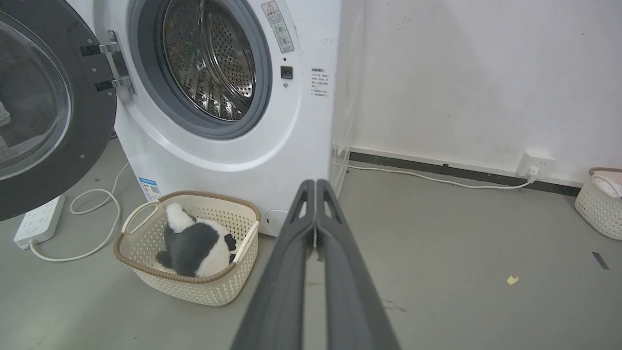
Point [305, 78] lies at roughly 41.9 cm from the camera.
The vector from point [218, 132] to point [430, 229] has a length of 69.5 cm.
The distance from the camera to point [531, 186] is 92.6 cm.
The distance from the camera to point [430, 229] minus the distance to point [195, 125] comes out to 18.3 cm.
